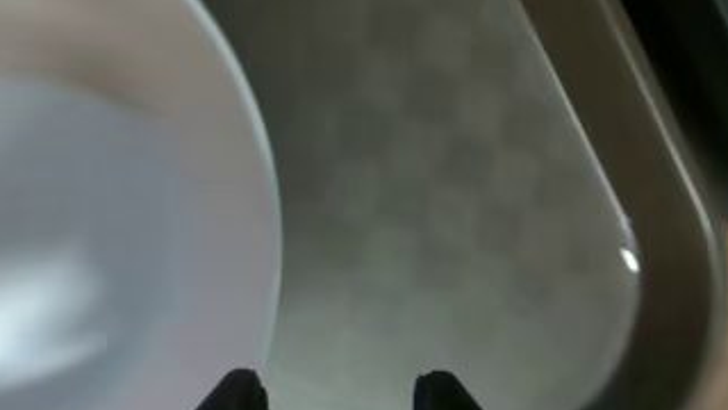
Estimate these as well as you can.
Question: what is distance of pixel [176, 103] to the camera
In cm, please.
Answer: 12.1

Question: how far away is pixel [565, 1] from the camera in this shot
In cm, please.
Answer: 16.5

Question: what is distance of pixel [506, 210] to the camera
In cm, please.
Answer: 17.2

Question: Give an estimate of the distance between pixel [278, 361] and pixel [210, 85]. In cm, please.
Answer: 6.8

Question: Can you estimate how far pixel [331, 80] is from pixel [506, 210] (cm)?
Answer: 5.1

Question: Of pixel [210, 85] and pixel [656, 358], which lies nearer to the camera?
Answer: pixel [210, 85]

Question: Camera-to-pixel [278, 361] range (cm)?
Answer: 16.1

